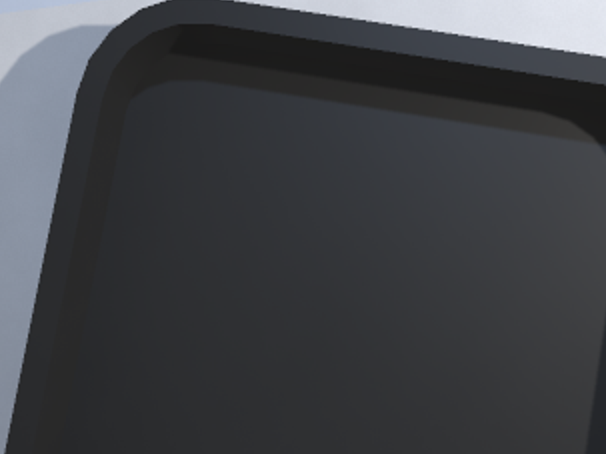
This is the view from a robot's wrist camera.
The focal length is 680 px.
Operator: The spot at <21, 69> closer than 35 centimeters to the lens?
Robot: yes
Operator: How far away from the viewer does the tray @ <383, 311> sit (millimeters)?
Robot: around 199 millimeters
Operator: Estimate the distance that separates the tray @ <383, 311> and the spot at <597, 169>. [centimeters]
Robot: around 7.5 centimeters
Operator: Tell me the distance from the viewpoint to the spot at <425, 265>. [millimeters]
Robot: around 198 millimeters
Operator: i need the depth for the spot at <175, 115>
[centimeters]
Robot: around 20.8 centimeters
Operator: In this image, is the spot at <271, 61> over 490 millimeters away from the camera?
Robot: no
